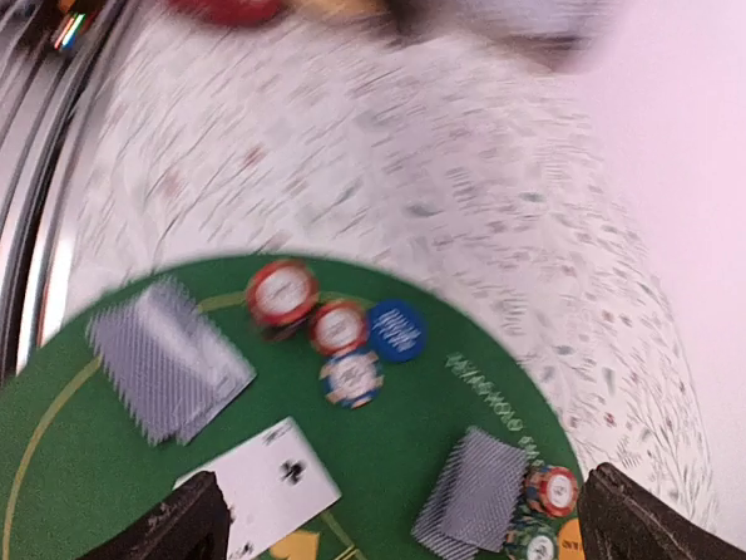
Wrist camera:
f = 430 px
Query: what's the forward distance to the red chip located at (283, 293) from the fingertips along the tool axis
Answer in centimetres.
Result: 16.9 cm
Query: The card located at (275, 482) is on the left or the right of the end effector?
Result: left
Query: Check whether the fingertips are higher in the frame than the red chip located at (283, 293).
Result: no
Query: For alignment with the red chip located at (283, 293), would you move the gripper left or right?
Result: left
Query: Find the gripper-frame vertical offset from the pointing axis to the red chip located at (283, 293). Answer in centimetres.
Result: down by 3.2 cm
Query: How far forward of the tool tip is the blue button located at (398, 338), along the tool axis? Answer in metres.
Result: 0.205 m
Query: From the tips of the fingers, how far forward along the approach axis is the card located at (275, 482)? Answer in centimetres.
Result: 9.7 cm
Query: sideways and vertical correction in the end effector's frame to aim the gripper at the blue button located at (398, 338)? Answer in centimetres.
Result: left by 0.1 cm, down by 8.8 cm
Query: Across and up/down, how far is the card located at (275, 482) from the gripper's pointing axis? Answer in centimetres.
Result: left by 7.6 cm, down by 12.5 cm
